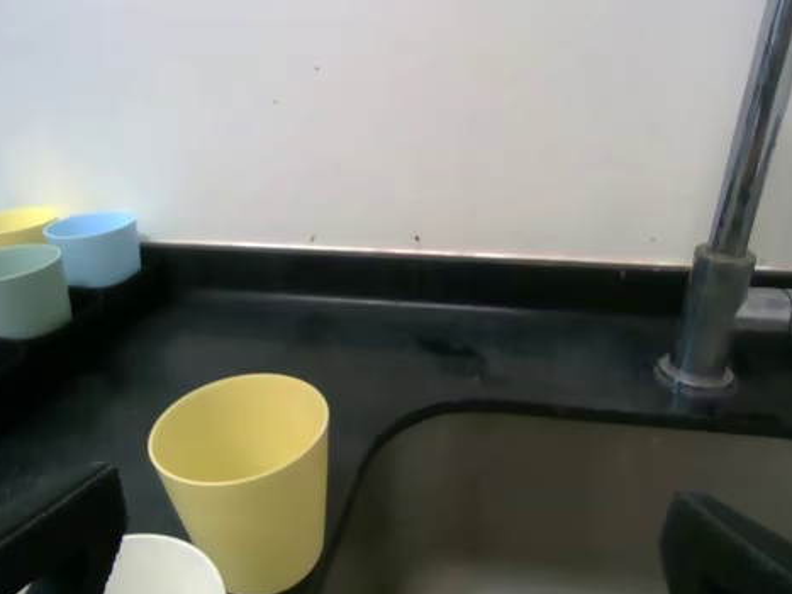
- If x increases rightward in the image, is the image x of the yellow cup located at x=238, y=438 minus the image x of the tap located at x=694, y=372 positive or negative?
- negative
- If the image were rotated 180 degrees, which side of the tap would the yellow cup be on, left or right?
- right
